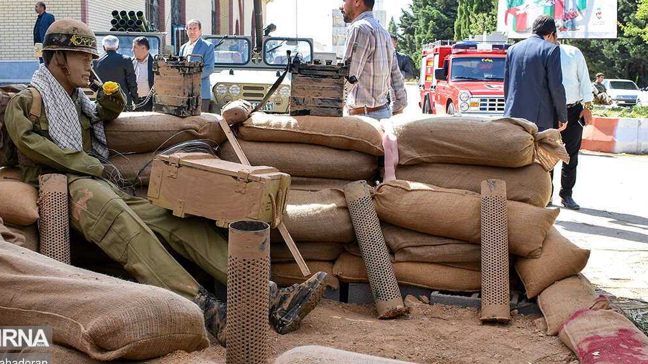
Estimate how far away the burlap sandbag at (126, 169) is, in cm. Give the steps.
Edges: (103, 169), (151, 168)
Actual span ≈ 33.6 cm
Span in the image = √((151 − 103)² + (169 − 168)²) = 48 px
Focal length ≈ 660 px
Distance from the camera = focal length × actual span ÷ span in the image = 660 × 33.6 ÷ 48 = 462.0 cm
